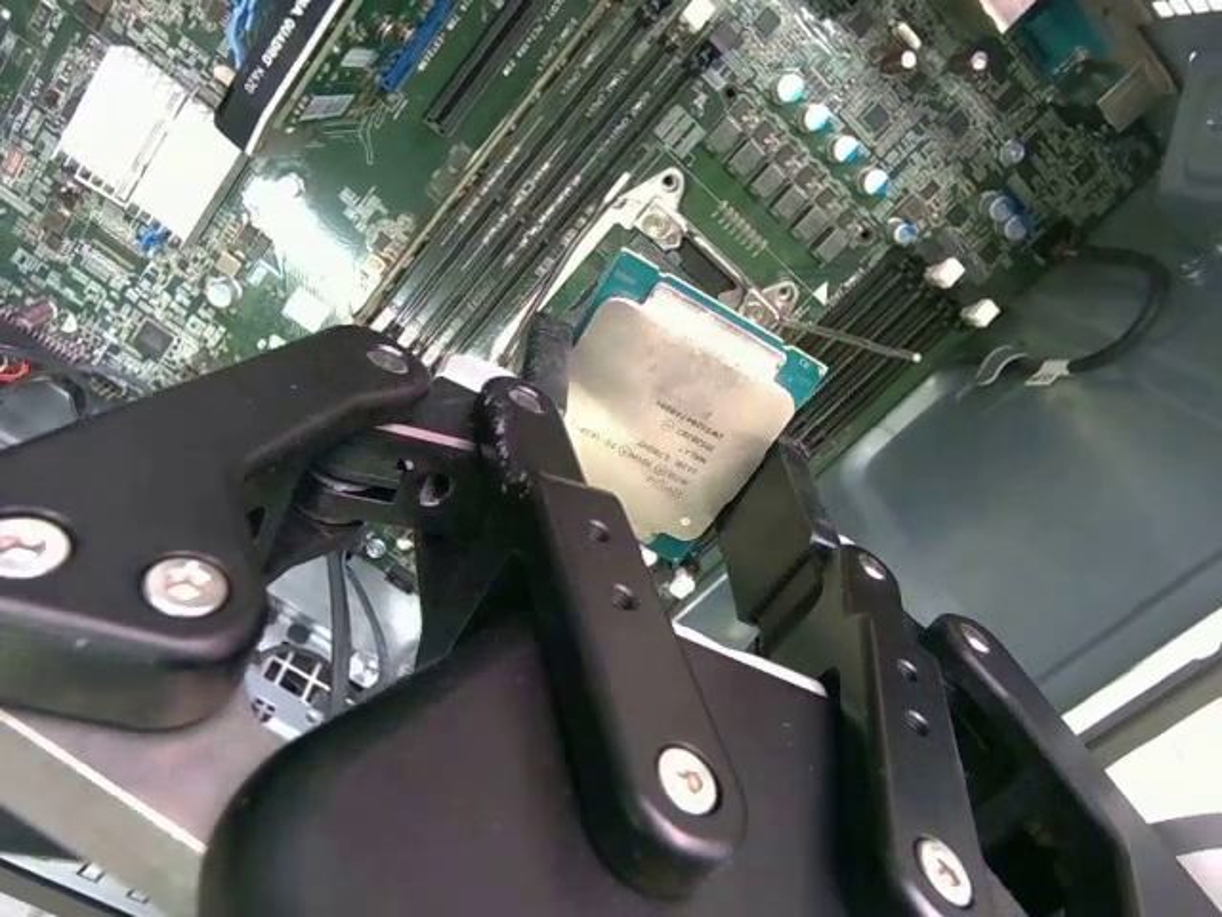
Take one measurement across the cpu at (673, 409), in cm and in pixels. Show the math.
Real span ≈ 4.4 cm
Endpoints: (573, 336), (755, 469)
Span in the image = √((755 - 573)² + (469 - 336)²) = 225 px
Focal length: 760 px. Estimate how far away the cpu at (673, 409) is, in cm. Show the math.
Depth = focal length × real span / span in the image = 760 × 4.4 / 225 = 14.9 cm
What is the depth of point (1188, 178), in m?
0.197
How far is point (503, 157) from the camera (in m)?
0.244
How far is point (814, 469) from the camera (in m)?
0.297
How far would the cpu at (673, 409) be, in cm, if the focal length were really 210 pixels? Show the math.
Depth = focal length × real span / span in the image = 210 × 4.4 / 225 = 4.1 cm
